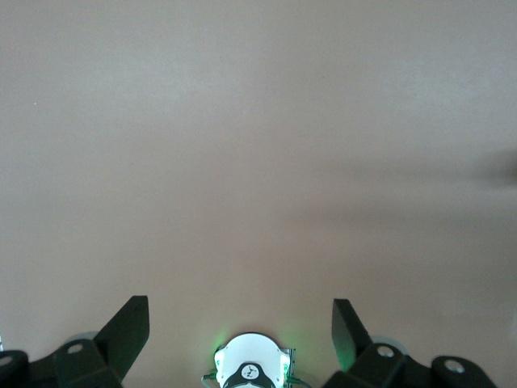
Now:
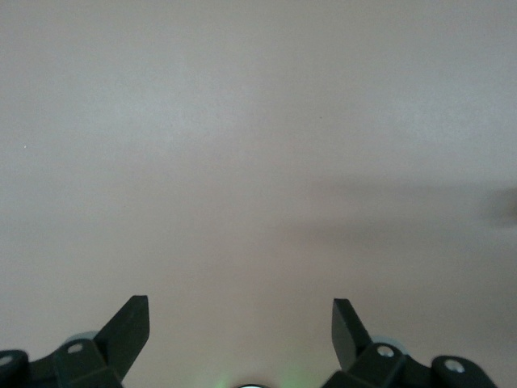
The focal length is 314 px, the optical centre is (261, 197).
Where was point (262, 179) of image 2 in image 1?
[265, 138]
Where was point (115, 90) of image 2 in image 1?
[121, 47]
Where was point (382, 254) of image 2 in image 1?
[379, 212]
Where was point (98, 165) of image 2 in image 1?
[106, 122]
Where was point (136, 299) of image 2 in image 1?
on the gripper
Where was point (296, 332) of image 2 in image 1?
[295, 285]
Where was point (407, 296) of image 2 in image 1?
[401, 252]
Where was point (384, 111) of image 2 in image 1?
[386, 71]
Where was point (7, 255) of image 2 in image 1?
[23, 209]
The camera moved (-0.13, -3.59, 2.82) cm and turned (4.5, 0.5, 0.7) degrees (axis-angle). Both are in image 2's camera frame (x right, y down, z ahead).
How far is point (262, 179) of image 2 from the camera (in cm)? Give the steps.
In image 1: (265, 138)
Lens distortion: small
Without the rotation = (265, 138) rotated by (-4.5, -0.5, -0.7) degrees = (262, 163)
Shift in y = 163 - 179 = -16 px
Pixels from centre = 163 - 197 = -34 px
Depth = (focal length * move down - pixels from centre * move ahead) / shift = (314 * (-3.59) - (-34) * 2.82) / (-16) = (-1127.26 - (-95.88)) / (-16) = -1031.38 / (-16) = 64.5 cm
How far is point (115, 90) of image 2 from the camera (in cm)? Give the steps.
In image 1: (121, 47)
Lens distortion: small
Without the rotation = (121, 47) rotated by (-4.5, -0.5, -0.7) degrees = (121, 77)
Shift in y = 77 - 90 = -13 px
Pixels from centre = 77 - 197 = -120 px
Depth = (focal length * move down - pixels from centre * move ahead) / shift = (314 * (-3.59) - (-120) * 2.82) / (-13) = (-1127.26 - (-338.4)) / (-13) = -788.86 / (-13) = 60.7 cm
